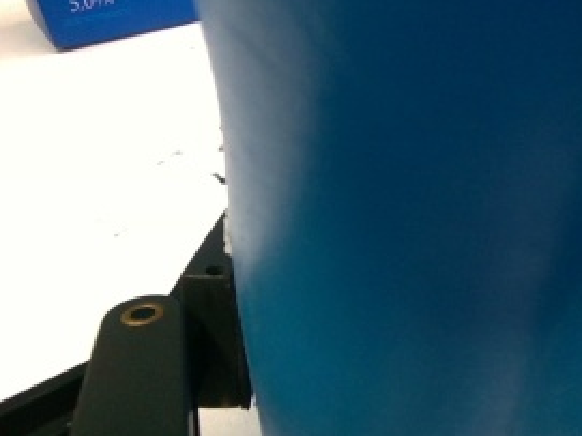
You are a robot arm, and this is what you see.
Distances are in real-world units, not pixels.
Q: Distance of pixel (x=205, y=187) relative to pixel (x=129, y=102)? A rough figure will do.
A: My estimate is 110 mm.
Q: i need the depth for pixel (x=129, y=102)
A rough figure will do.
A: 302 mm or so.
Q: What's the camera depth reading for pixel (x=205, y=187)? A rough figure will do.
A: About 229 mm.
